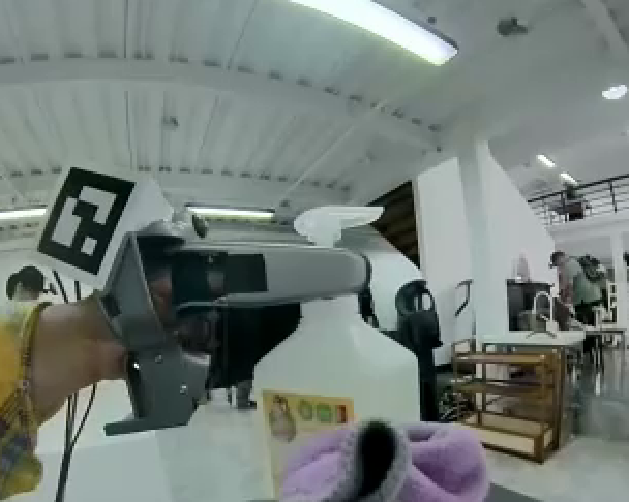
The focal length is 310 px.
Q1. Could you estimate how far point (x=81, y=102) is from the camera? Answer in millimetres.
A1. 2223

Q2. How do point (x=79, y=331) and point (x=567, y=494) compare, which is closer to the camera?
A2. point (x=79, y=331)

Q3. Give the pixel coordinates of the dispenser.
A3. (x=332, y=381)

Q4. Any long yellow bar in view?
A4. no

